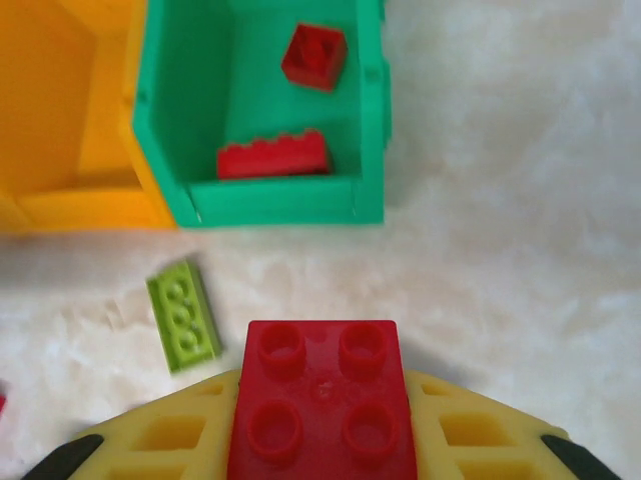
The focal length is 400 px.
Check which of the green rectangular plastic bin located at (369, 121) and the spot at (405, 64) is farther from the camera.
The spot at (405, 64)
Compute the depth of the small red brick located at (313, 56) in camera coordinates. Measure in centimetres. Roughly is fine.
Around 24 cm
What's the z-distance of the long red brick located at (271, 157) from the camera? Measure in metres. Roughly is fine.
Around 0.22 m
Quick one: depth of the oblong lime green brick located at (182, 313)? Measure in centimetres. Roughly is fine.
Around 25 cm
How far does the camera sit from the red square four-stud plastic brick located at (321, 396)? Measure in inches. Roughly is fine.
Around 3 in
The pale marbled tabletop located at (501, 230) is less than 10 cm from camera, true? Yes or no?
No
